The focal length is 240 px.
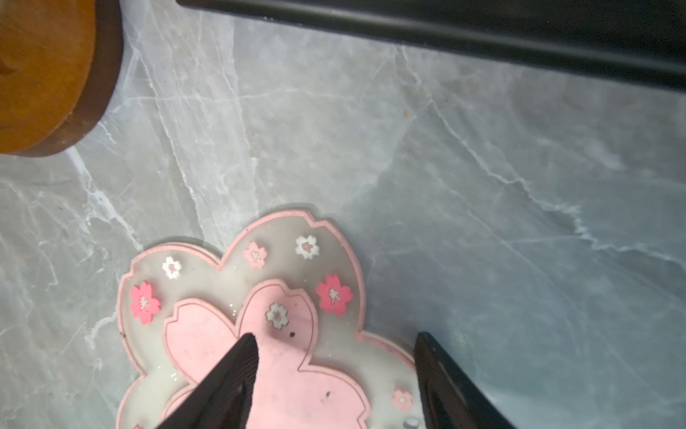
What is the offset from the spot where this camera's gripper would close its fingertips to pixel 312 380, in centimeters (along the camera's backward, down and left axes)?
(-1.1, 2.0, 1.1)

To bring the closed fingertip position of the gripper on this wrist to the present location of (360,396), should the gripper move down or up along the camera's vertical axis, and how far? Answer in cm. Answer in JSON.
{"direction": "down", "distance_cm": 2.4}

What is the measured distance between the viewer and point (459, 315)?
0.312 ft

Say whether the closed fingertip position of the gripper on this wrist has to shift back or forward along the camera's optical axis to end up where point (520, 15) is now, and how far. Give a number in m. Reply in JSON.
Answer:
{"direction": "back", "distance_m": 0.018}

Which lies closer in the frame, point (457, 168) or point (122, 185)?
point (457, 168)

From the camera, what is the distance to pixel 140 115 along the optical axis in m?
0.11

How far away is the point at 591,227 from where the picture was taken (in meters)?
0.09

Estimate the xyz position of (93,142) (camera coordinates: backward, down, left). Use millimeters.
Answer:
(-119, -31, 120)

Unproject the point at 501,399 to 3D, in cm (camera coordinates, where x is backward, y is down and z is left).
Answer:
(-9.4, 6.9, -6.5)

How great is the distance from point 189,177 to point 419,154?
10.2 cm

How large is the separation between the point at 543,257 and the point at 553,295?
0.01m

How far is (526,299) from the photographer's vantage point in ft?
0.30

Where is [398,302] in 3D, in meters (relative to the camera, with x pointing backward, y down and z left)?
(-0.099, 0.036, -0.026)

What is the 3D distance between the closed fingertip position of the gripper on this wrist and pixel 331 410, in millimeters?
33

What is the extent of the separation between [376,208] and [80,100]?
138 millimetres

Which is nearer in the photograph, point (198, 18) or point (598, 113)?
point (598, 113)

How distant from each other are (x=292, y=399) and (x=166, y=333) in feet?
0.22

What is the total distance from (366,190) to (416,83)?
4.3 centimetres

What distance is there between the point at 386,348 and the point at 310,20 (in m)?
0.13

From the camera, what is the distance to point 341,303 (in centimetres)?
10.3

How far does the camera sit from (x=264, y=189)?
106mm

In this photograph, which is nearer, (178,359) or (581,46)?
(581,46)

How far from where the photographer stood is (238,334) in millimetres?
111

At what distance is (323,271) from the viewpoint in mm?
103

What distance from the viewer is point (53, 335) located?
0.418 feet
